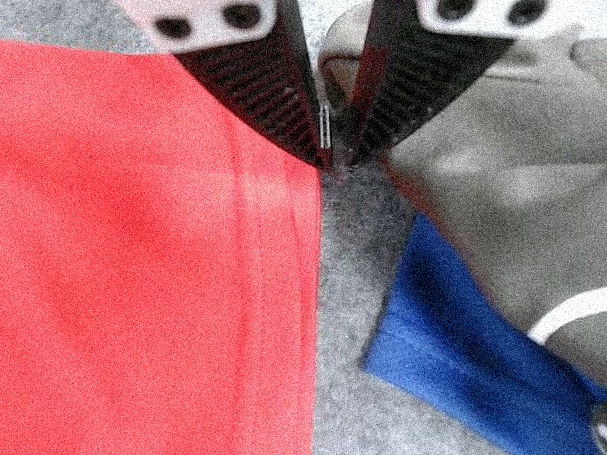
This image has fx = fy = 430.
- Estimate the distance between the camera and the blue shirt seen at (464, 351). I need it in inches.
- 4.8 inches
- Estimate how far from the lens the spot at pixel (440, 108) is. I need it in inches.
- 3.9 inches
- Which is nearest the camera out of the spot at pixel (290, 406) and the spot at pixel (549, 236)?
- the spot at pixel (549, 236)
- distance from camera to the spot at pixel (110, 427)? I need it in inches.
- 4.8 inches
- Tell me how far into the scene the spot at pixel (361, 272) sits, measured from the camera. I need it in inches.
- 5.3 inches
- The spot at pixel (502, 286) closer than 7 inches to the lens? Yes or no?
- yes
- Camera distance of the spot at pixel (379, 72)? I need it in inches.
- 3.6 inches
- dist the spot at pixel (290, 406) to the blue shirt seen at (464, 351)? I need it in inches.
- 2.0 inches
